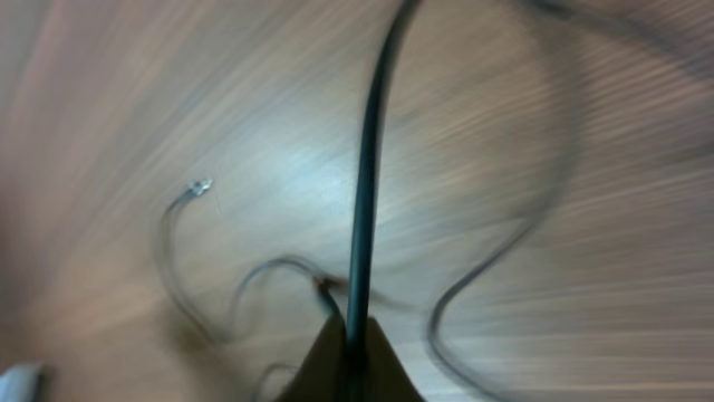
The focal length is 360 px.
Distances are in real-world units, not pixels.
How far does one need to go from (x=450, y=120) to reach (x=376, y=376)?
0.17 metres

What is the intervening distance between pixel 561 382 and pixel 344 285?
0.473 feet

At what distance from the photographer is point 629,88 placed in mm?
159

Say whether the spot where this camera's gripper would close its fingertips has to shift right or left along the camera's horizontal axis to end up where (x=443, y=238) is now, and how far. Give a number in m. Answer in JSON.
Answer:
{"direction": "right", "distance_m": 0.054}

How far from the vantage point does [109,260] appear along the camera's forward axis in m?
0.45

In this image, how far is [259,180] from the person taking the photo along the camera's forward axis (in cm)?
28.8

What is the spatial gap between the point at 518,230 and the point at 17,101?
2.180 feet

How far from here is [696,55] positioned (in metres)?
0.15

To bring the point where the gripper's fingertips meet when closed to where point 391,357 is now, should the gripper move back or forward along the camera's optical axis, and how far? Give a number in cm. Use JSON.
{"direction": "back", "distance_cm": 2.6}

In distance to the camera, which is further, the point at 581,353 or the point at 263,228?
the point at 263,228

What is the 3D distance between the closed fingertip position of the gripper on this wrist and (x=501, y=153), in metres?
0.14

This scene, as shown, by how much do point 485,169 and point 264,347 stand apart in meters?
0.25

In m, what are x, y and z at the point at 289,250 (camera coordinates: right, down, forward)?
(-0.051, 0.040, 0.286)

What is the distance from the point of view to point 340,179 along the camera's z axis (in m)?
0.25

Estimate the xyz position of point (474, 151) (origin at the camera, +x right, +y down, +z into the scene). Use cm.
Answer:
(6.6, -2.7, 19.8)

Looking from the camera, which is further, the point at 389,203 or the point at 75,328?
the point at 75,328

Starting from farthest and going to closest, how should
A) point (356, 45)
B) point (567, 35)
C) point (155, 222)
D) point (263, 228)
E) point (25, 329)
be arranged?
1. point (25, 329)
2. point (155, 222)
3. point (263, 228)
4. point (356, 45)
5. point (567, 35)

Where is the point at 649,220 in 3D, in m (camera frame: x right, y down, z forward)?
(0.136, 0.009, 0.164)

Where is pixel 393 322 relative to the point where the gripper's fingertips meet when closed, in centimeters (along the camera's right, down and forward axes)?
(2.7, 4.9, 15.3)

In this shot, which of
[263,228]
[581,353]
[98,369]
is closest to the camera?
[581,353]

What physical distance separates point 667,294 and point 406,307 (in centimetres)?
13.6

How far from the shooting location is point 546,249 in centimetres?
18.9

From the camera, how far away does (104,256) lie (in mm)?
458

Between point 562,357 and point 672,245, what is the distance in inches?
3.13

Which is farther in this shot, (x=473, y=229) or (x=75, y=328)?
(x=75, y=328)

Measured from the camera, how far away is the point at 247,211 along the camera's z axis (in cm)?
30.3

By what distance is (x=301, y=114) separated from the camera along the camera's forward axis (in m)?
0.25
